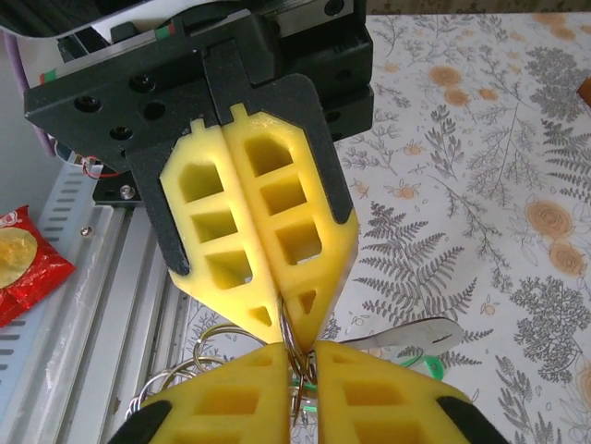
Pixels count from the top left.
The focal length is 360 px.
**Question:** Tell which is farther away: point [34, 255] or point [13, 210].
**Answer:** Point [13, 210], by depth.

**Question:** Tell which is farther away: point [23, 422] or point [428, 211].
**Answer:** Point [428, 211], by depth.

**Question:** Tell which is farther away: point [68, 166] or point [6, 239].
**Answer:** Point [68, 166], by depth.

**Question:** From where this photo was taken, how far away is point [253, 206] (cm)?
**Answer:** I'd estimate 9.3 cm.

